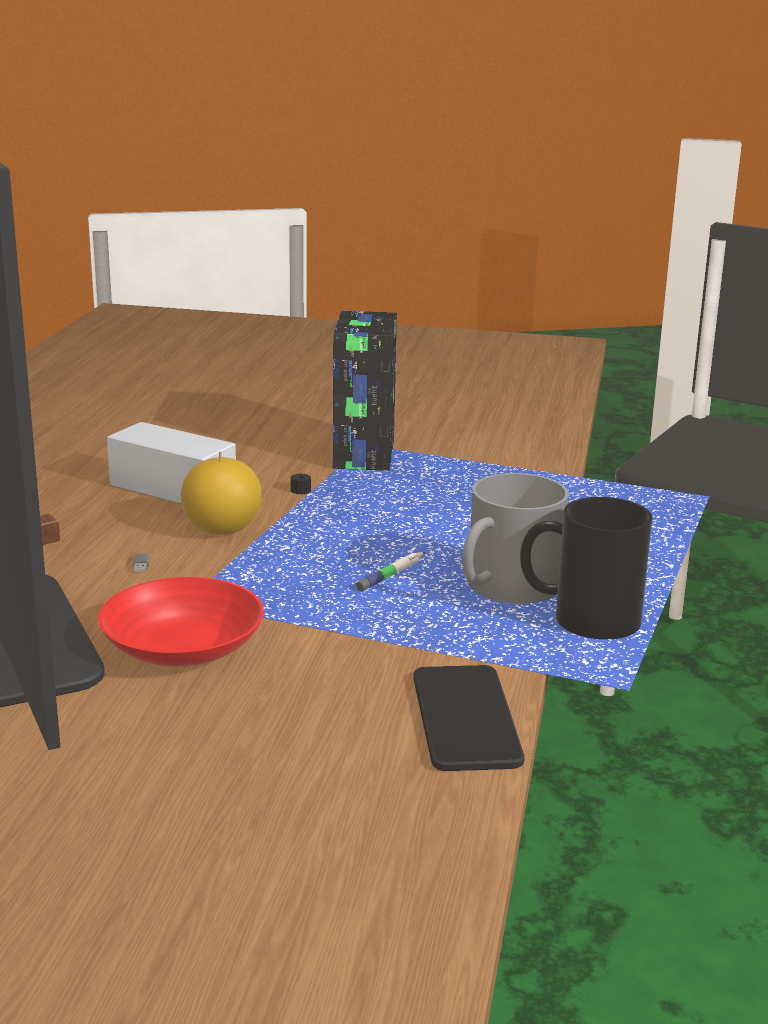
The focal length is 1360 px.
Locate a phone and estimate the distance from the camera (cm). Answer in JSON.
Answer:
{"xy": [467, 719], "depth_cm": 107.0}

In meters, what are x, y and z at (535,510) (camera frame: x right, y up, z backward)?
(0.138, 0.001, -1.237)

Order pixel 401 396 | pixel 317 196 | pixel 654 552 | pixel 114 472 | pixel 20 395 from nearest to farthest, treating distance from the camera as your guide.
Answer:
pixel 20 395 → pixel 654 552 → pixel 114 472 → pixel 401 396 → pixel 317 196

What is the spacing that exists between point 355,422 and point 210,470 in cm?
24.2

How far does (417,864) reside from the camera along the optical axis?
91.6 centimetres

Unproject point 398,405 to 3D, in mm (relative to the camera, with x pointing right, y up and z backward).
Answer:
(19, 141, -1798)

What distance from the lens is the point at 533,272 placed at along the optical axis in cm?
494.3

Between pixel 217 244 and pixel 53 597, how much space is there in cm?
153.1

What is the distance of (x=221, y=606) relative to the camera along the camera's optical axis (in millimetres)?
1225

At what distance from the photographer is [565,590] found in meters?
1.217

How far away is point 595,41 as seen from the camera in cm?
466.8

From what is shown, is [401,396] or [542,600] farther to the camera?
[401,396]

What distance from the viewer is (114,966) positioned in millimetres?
821

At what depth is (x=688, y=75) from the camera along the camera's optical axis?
4794mm

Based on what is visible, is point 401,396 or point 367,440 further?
point 401,396

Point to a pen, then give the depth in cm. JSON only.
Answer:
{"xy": [388, 571], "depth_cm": 131.2}

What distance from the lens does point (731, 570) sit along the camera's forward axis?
316.6cm

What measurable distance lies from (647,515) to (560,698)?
146.2 centimetres

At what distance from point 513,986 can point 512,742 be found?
99.5cm
